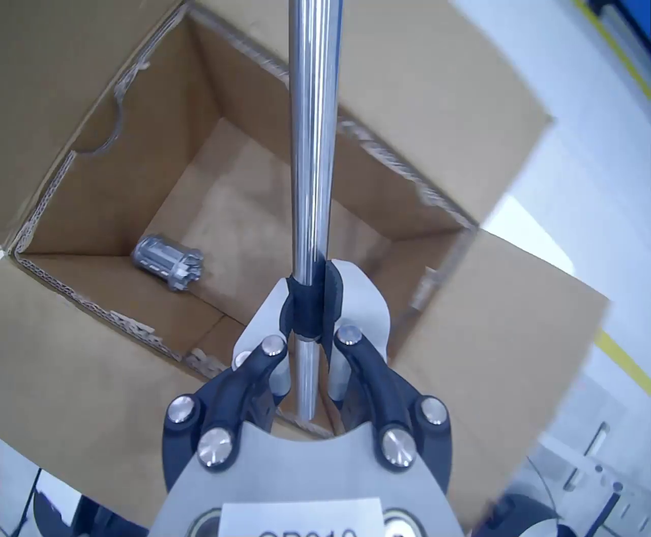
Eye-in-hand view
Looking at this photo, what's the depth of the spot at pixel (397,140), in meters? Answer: ~0.199 m
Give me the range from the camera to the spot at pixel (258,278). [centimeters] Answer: ~34.4 cm
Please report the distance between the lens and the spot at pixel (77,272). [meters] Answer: ~0.204 m
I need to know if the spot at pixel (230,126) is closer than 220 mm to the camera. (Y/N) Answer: N
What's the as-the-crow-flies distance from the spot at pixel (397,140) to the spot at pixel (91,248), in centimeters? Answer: ~30.9 cm
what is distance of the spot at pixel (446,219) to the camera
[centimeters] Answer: ~23.6 cm
